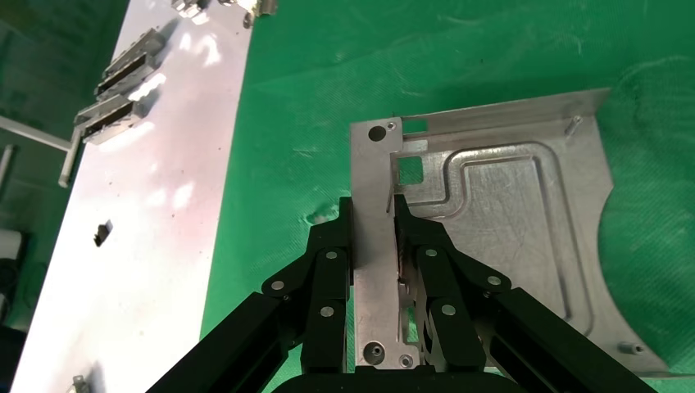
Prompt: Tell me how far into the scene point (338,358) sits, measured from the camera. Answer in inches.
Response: 3.3

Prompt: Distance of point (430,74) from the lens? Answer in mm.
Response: 216

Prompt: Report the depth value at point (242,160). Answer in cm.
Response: 26.4

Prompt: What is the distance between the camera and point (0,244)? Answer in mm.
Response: 1931

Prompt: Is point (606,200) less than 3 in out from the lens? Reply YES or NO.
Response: NO.

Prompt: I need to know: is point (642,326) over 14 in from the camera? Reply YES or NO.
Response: NO.

